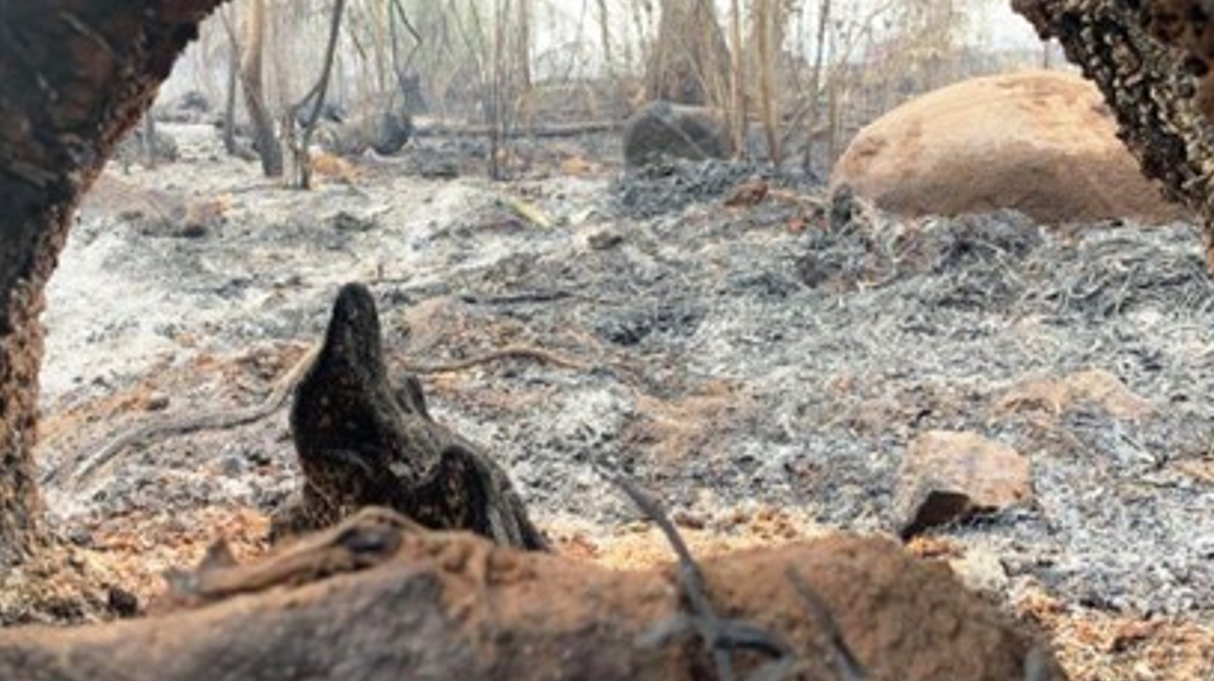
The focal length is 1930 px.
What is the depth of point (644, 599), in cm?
183.0
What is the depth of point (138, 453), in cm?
351.0
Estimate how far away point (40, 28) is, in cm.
210.6
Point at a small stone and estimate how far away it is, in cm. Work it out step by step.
Location: (959, 480)
Endpoints: (897, 492), (1031, 465)
Size in pixels = sqrt((1031 - 897)^2 + (492 - 465)^2) = 137 px
Real size ≈ 21.9 cm
Distance = focal length * real size / size in pixels = 1930 * 21.9 / 137 = 308.5 cm
